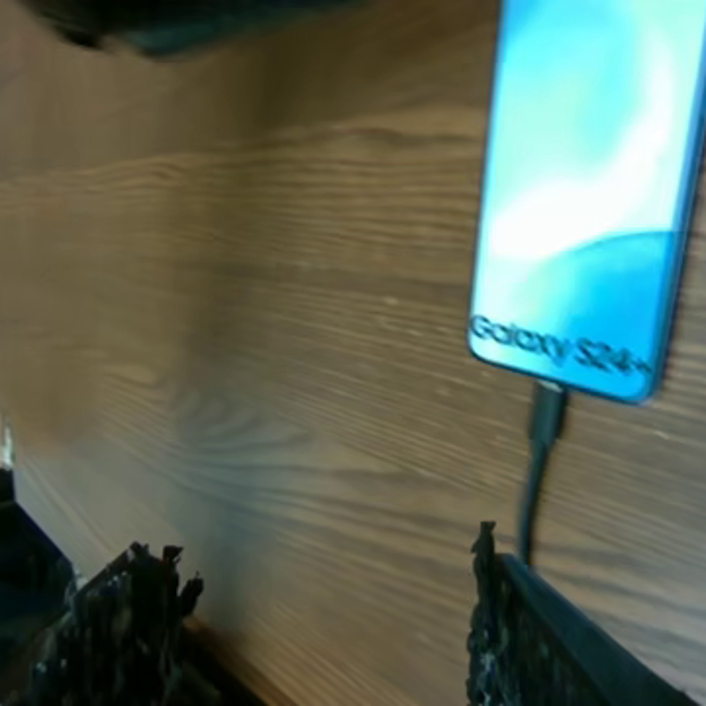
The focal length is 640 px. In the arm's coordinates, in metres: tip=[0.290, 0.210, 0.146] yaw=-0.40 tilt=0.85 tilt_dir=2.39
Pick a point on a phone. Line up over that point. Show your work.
Phone: at (606, 61)
Spot straight below the gripper: (701, 404)
Gap right in the picture ≈ -0.035 m
Gap up in the picture ≈ 0.108 m
Picture right, in the arm's axes = (cos(yaw), sin(yaw)) = (cos(-0.40), sin(-0.40)) = (0.921, -0.389)
Picture up, in the arm's axes = (-sin(yaw), cos(yaw)) = (0.389, 0.921)
Move = gap right · picture right + gap up · picture up = -0.035 · (0.921, -0.389) + 0.108 · (0.389, 0.921) = (0.010, 0.113) m
New position = tip + move = (0.290, 0.210) + (0.010, 0.113) = (0.300, 0.323) m
Distance to move = √(0.010² + 0.113²) = 0.113 m
Lined up to begin with (within 0.02 m)? 0.113 ≥ 0.02, so no
